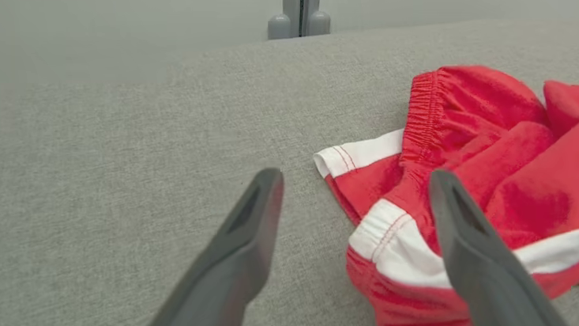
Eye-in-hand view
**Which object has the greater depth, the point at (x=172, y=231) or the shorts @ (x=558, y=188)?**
the point at (x=172, y=231)

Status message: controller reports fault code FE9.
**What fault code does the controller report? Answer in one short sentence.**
The controller reports fault code FE9.

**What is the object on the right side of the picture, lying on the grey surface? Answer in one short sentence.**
It is a crumpled red garment with white bands, which looks like a pair of shorts.

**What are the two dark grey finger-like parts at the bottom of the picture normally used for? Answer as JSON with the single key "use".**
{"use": "gripping and holding objects"}

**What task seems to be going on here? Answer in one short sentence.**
A gripper seems to be picking up or arranging a piece of clothing.

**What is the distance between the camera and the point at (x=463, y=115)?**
0.230 metres

